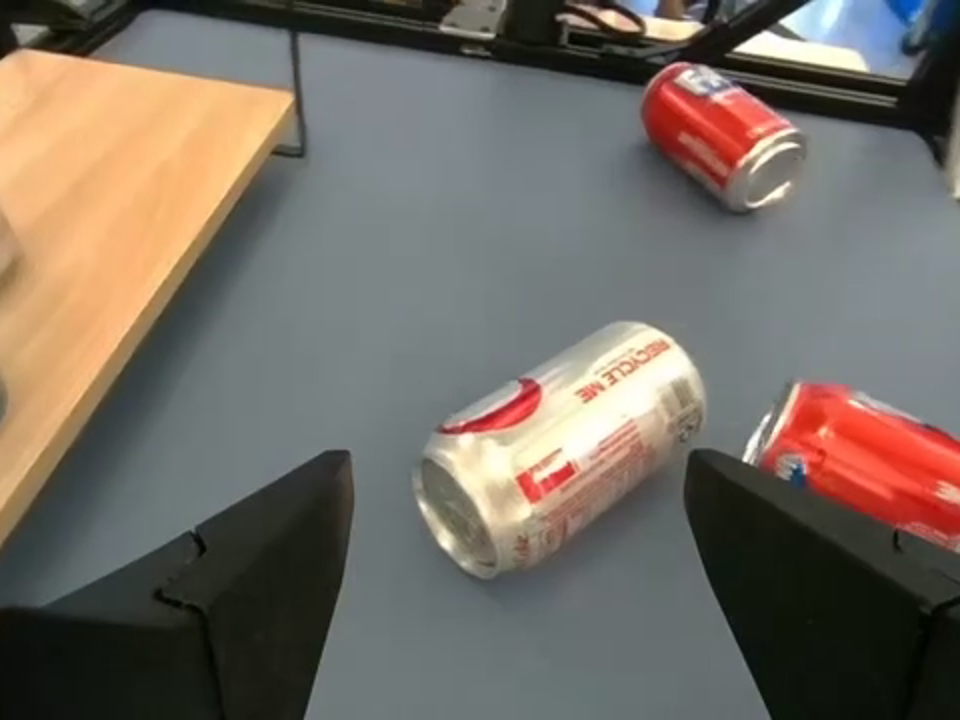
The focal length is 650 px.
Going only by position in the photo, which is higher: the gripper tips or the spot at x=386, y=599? The gripper tips
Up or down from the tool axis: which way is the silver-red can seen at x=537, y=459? Down
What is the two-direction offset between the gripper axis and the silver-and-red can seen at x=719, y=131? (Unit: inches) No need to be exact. Right 7 inches, then up 2 inches
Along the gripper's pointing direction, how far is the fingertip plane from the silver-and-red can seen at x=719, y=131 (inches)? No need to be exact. 15 inches
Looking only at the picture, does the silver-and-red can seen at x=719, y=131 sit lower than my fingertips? No
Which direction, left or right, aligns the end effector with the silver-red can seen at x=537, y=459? Right
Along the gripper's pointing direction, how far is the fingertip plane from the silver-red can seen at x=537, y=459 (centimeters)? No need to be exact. 11 centimeters
